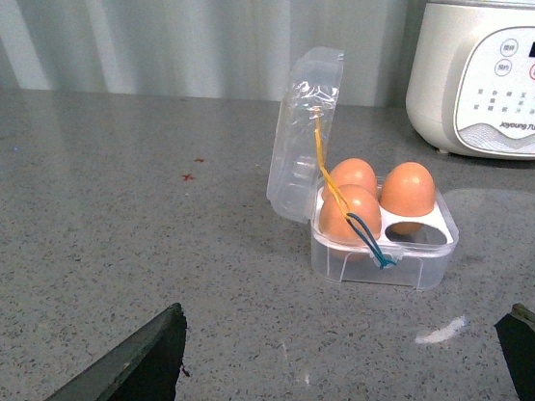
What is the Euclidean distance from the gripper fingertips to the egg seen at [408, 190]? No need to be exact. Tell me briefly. 198 millimetres from the fingertips.
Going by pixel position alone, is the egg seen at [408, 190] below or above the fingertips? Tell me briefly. In the frame, the egg seen at [408, 190] is above the fingertips.
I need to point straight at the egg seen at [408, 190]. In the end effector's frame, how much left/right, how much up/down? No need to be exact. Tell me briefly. Shift 65 millimetres to the right and 41 millimetres down.
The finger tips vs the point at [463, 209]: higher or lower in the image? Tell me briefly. In the image, the finger tips appear lower than the point at [463, 209].
